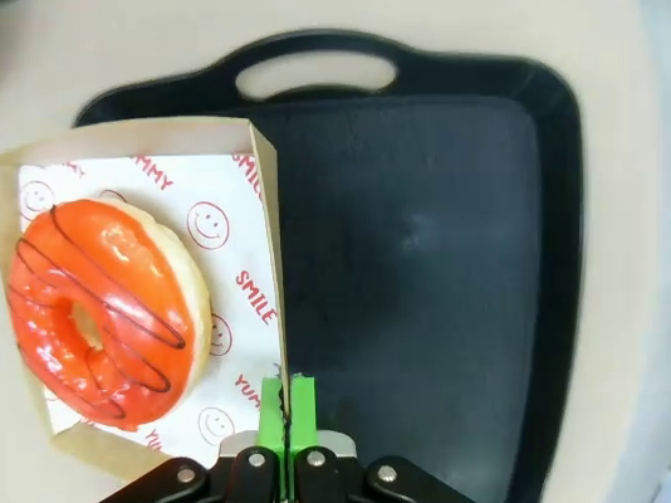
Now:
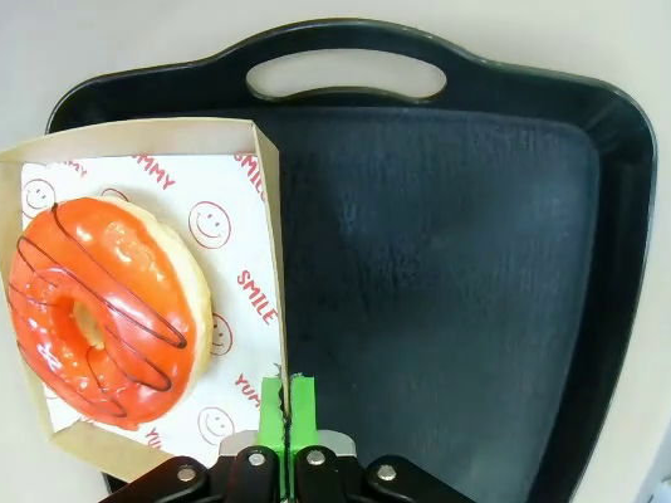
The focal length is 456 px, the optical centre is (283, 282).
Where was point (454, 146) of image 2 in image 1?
[410, 126]
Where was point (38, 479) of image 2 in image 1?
[55, 471]
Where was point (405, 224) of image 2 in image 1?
[375, 194]
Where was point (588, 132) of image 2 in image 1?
[525, 105]
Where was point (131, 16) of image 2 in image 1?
[135, 37]
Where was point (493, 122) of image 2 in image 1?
[441, 104]
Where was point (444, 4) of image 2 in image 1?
[393, 11]
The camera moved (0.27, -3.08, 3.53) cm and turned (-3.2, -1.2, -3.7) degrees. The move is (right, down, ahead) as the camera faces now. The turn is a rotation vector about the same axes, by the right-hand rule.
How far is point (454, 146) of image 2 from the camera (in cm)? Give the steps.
Match in image 1: (410, 126)
Lens distortion: too large to triangulate
Estimated depth ~ 18.7 cm
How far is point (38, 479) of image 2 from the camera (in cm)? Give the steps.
Match in image 1: (55, 471)
Lens distortion: too large to triangulate
Estimated depth ~ 31.4 cm
